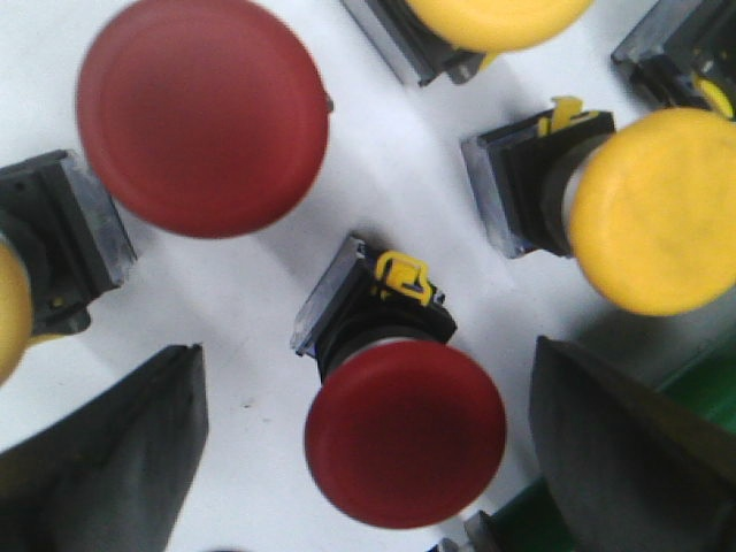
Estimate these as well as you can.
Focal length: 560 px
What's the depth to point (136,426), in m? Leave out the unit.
0.082
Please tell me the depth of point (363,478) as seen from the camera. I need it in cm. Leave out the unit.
10.4
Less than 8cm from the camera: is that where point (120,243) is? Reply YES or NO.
NO
